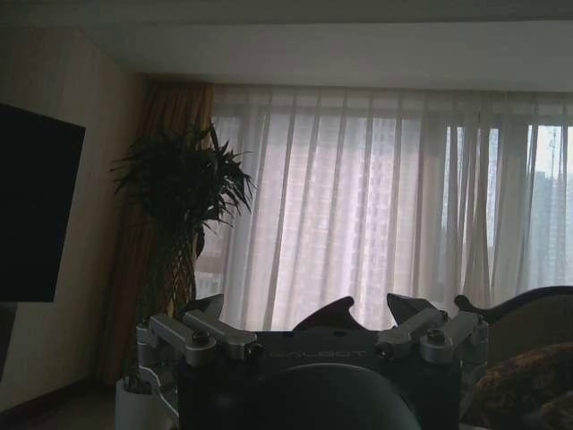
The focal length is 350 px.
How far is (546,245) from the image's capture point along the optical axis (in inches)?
88.00

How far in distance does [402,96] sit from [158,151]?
5.646 ft

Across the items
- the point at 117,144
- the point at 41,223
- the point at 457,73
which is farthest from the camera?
the point at 117,144

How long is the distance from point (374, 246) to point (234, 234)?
99.8 cm

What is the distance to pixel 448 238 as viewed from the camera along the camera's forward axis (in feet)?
7.596

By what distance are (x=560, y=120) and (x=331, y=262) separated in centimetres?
178.6

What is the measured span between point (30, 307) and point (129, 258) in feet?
2.193

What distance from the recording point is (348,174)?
2486 millimetres

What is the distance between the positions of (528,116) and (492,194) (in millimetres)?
593

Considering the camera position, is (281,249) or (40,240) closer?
(40,240)

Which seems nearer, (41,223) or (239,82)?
(41,223)

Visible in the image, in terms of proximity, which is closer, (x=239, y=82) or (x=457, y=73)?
(x=457, y=73)

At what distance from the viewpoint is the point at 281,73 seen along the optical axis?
7.577 feet

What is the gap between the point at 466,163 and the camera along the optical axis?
93.01 inches

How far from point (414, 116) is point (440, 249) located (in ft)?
3.074

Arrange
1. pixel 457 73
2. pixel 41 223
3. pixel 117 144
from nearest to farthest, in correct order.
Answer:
1. pixel 41 223
2. pixel 457 73
3. pixel 117 144

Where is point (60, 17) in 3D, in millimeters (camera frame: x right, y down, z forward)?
(-1295, -1147, 1982)

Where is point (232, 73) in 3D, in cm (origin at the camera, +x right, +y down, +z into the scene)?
(-38.2, -98.9, 238.3)

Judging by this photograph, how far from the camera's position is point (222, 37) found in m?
1.938

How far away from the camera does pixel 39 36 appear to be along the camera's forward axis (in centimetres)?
200.7

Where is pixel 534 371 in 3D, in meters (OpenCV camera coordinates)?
(0.975, 0.603, 1.391)

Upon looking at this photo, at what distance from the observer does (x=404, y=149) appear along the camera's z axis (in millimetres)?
2447

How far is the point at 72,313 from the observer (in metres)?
2.204
